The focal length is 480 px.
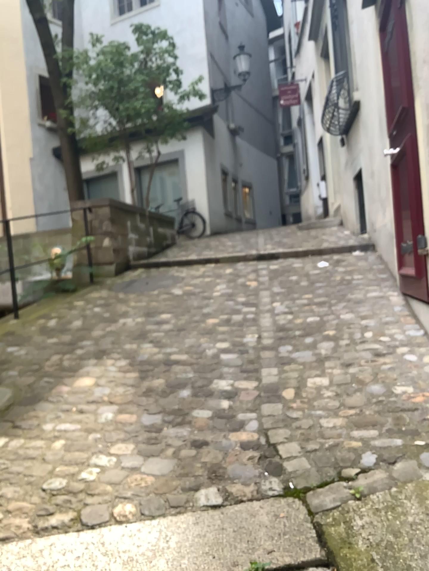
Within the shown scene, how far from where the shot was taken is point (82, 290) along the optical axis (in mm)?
4777

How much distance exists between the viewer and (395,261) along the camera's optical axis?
3.26 meters

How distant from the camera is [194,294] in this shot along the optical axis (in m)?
4.10

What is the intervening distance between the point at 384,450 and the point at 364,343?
0.99m

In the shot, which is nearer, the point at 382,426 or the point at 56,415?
the point at 382,426

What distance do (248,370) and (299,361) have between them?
27 centimetres

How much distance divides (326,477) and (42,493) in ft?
3.08

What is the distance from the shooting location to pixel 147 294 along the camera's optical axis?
4.23 meters

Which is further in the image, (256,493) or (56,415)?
(56,415)

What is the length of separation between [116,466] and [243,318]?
1.72 meters

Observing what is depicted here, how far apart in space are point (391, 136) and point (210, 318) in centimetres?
163

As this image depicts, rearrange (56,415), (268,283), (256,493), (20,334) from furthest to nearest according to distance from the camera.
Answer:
(268,283)
(20,334)
(56,415)
(256,493)

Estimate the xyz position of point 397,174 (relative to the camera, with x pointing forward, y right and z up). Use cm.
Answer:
(283, 108, 62)

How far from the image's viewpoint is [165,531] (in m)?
1.38

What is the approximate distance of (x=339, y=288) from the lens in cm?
381

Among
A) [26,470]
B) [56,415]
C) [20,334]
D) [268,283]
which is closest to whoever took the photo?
[26,470]

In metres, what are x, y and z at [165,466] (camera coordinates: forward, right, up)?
(1.72, -0.17, -0.67)

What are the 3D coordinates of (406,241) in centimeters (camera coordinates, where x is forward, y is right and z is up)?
(293, 117, 23)

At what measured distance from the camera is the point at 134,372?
8.51ft

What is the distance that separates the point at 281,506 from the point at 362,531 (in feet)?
0.79

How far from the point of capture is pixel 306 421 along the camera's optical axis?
1.92 meters

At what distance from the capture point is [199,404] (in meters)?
2.19
